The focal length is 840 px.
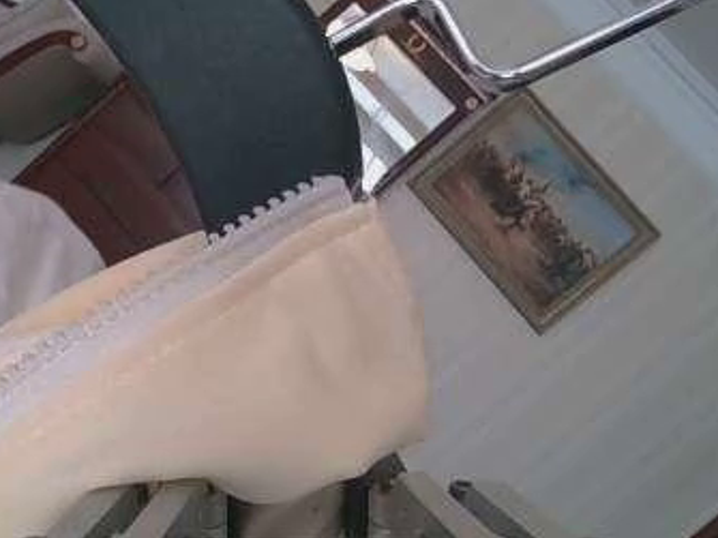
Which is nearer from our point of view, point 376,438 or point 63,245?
point 376,438

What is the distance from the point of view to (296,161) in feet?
0.537

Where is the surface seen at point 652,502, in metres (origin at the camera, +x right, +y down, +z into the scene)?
(1.152, 0.930, 3.509)

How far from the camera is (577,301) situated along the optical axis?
3.511m

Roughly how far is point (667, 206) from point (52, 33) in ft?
8.042

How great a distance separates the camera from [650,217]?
3532mm

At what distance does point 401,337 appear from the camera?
0.165 metres

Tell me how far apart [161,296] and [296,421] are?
3.3 centimetres

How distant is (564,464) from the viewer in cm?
350.9

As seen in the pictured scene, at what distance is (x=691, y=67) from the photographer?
3489 millimetres

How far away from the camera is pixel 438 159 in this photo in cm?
350.3

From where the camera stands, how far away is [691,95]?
354.3cm

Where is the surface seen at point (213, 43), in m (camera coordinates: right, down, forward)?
(-0.028, -0.043, 0.158)

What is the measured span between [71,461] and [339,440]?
48mm

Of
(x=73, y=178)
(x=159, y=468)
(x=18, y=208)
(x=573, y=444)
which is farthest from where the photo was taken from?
(x=573, y=444)

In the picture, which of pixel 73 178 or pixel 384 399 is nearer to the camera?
pixel 384 399

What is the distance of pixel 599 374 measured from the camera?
138.56 inches

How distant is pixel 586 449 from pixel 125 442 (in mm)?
3568

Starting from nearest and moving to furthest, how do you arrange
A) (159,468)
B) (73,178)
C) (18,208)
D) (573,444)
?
(159,468) < (18,208) < (73,178) < (573,444)

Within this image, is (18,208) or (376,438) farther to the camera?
(18,208)

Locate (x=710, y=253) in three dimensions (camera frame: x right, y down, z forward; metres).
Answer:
(1.375, -0.059, 3.535)

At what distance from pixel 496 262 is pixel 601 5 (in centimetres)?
111.6

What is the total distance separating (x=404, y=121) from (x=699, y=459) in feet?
5.858
